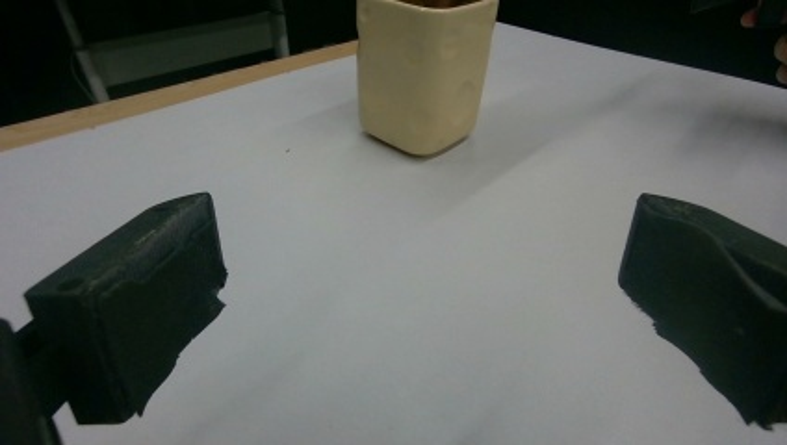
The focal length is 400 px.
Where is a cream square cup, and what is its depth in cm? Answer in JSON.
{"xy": [425, 75], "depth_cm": 27.5}
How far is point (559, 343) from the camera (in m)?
0.198
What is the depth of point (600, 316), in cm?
21.2
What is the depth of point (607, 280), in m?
0.232
